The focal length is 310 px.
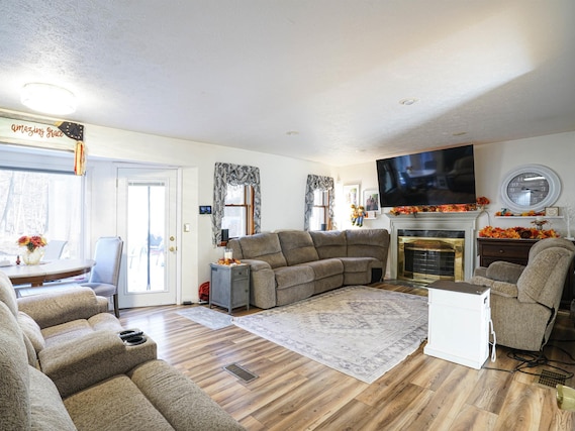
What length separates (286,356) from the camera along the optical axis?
3.02 meters

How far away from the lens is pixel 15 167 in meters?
3.92

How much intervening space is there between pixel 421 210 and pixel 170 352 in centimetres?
516

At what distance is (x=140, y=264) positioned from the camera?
478 centimetres

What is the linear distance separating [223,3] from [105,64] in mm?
1253

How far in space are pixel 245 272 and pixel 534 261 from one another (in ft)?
11.1

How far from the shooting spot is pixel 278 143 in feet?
17.2

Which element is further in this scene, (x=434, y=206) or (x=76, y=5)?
(x=434, y=206)

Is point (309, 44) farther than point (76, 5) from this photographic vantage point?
Yes

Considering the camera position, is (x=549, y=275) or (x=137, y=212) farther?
(x=137, y=212)

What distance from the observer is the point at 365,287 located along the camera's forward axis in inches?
233

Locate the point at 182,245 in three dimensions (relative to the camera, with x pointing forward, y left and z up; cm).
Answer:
(492, 171, -49)

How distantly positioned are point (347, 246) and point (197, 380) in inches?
186

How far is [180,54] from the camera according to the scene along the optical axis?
89.7 inches

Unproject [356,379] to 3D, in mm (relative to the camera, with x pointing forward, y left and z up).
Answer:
(2627, -576, -1384)

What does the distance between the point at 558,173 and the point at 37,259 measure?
7.22 meters

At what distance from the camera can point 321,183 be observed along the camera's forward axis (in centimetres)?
714

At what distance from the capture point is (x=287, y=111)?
11.8 ft

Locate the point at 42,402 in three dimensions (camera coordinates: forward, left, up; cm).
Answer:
(99, 81, -62)

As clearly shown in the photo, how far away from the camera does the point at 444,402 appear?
2.34 m

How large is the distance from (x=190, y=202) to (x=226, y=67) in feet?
9.40

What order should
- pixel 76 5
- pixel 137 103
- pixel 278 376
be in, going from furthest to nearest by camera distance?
pixel 137 103 > pixel 278 376 > pixel 76 5

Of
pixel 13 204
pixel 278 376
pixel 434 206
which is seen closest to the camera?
pixel 278 376
